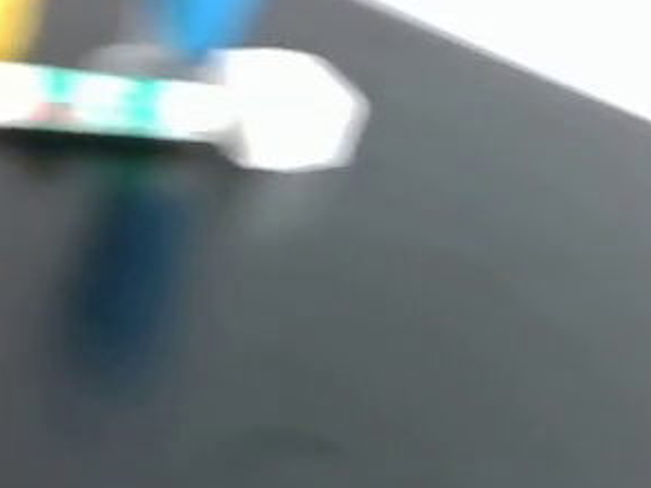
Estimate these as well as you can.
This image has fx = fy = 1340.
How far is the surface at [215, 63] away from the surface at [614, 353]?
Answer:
roughly 174 millimeters
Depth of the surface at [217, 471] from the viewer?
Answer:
roughly 314 millimeters
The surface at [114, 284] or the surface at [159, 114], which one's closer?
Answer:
the surface at [114, 284]
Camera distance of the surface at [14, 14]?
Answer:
roughly 492 millimeters
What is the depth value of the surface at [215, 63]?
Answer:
roughly 477 millimeters
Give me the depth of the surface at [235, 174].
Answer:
roughly 434 millimeters
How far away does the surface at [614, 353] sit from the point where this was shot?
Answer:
roughly 402 millimeters
